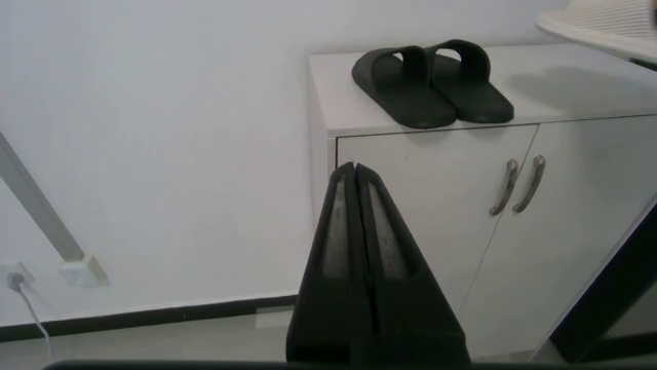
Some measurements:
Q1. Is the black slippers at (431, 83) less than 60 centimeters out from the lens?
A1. yes

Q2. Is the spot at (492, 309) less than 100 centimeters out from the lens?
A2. yes

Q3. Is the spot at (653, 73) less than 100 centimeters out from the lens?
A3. yes

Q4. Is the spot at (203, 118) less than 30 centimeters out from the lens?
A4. no

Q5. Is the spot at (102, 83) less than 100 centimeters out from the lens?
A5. yes

